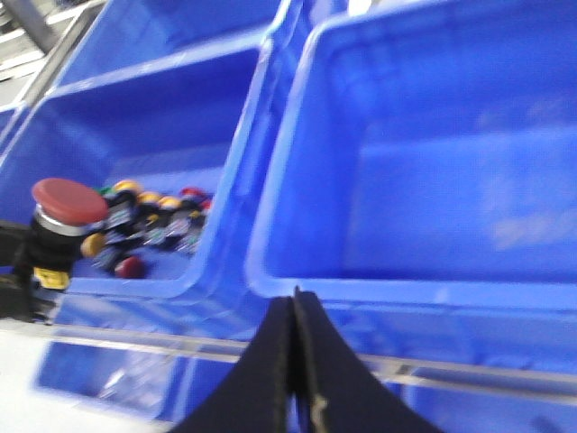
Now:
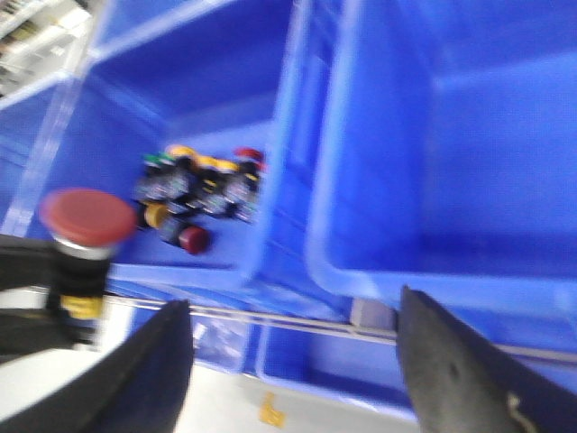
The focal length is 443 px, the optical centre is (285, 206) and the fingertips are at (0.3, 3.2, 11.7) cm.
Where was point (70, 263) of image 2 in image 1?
[47, 238]
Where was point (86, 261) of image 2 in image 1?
[61, 236]
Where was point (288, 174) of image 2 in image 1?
[233, 205]
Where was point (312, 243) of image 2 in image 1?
[251, 255]
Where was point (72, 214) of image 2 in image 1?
[56, 195]
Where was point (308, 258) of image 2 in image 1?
[247, 269]
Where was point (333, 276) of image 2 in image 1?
[267, 283]
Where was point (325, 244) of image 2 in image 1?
[263, 256]
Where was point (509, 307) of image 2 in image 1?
[403, 304]
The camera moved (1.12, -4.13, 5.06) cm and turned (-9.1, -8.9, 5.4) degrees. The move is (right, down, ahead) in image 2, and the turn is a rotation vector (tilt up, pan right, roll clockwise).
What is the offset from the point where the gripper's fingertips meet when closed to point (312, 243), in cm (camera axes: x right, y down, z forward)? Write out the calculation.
Match in image 1: (251, 255)
Lens distortion: small
With the camera's turn undone = (251, 255) rotated by (9.1, 8.9, -5.4) degrees = (321, 184)
Disparity in y = 184 - 243 = -59 px
Pixels from centre = 184 - 206 = -22 px
Depth = (focal length · move down - pixels from centre · move ahead) / disparity = (443 · (-4.13) - (-22) · 5.06) / (-59) = (-1829.59 - (-111.32)) / (-59) = -1718.27 / (-59) = 29.1 cm
Right of the camera = (x - centre x) · depth / focal length = (312 - 285) · 29.1 / 443 = 1.8 cm
Down from the camera = (y - centre y) · depth / focal length = (243 - 206) · 29.1 / 443 = 2.4 cm
Offset = (right, down, depth) - fingertips = (1.8, 2.4, 29.1) - (0.3, 3.2, 11.7) = (1.5, -0.8, 17.4) cm
Between the fingers? no
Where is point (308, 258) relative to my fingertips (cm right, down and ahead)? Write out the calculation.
Match in image 1: (247, 269)
Lens distortion: small
With the camera's turn undone = (247, 269) rotated by (9.1, 8.9, -5.4) degrees = (319, 198)
Disparity in y = 198 - 258 = -60 px
Pixels from centre = 198 - 206 = -8 px
Depth = (focal length · move down - pixels from centre · move ahead) / disparity = (443 · (-4.13) - (-8) · 5.06) / (-60) = (-1829.59 - (-40.48)) / (-60) = -1789.11 / (-60) = 29.8 cm
Right of the camera = (x - centre x) · depth / focal length = (308 - 285) · 29.8 / 443 = 1.5 cm
Down from the camera = (y - centre y) · depth / focal length = (258 - 206) · 29.8 / 443 = 3.5 cm
Offset = (right, down, depth) - fingertips = (1.5, 3.5, 29.8) - (0.3, 3.2, 11.7) = (1.2, 0.3, 18.1) cm
Between the fingers? no
